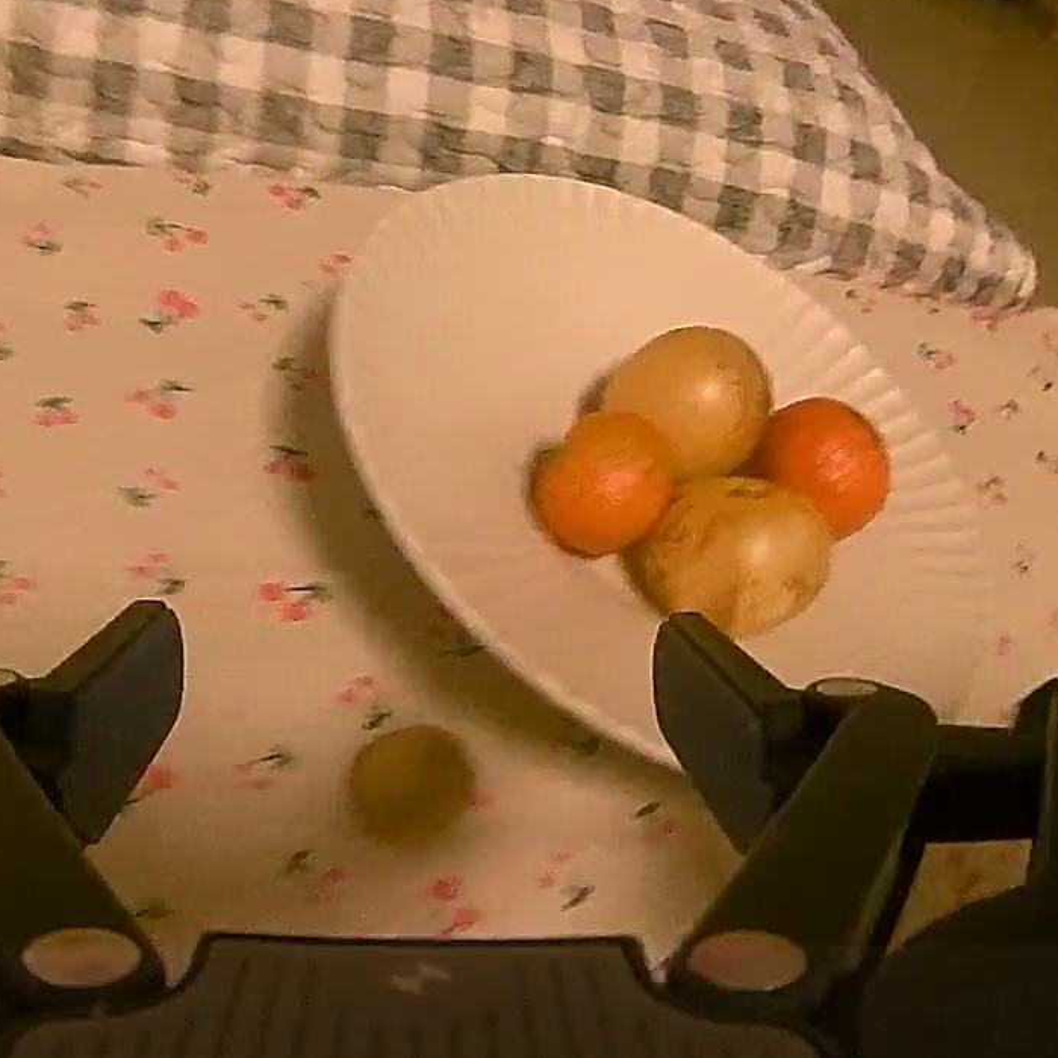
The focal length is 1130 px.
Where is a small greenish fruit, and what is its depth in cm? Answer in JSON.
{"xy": [410, 783], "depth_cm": 24.3}
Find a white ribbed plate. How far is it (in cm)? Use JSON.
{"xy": [453, 336], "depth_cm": 33.0}
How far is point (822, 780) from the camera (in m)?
0.083
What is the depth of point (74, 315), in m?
0.341
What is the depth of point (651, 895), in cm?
25.0
